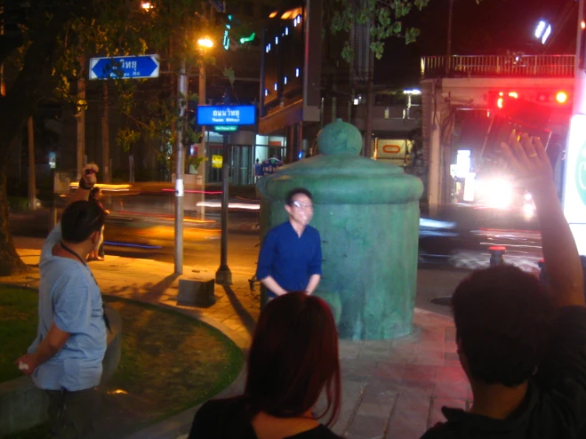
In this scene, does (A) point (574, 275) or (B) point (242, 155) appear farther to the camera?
(B) point (242, 155)

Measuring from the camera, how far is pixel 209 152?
5101cm

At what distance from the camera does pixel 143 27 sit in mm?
10296

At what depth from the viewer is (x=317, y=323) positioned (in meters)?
2.00

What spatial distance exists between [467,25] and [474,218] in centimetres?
2061

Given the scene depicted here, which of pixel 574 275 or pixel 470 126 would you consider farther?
pixel 470 126

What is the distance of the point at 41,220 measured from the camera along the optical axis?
23.1 metres

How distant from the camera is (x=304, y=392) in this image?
77.5 inches

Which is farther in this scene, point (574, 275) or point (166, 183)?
point (166, 183)

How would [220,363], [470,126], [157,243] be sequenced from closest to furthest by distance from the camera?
[220,363] → [157,243] → [470,126]

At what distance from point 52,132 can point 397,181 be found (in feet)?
147

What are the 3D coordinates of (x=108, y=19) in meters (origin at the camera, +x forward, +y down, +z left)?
(9.40, -2.74, 2.54)

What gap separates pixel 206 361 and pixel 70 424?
3157 millimetres

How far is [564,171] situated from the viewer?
464 cm

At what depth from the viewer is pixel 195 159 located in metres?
9.18

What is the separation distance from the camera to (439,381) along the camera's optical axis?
6195 mm

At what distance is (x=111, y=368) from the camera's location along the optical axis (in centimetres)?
594

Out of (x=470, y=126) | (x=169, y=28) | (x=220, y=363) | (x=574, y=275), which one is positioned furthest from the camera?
(x=470, y=126)

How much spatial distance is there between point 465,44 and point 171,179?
71.4 feet

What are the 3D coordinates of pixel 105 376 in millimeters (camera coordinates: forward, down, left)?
(5804, 1324, 1583)

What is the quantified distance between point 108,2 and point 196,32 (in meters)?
1.33

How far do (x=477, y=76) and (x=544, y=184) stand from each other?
32834 mm

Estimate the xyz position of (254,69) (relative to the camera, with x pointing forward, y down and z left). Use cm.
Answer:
(4340, -948, 242)
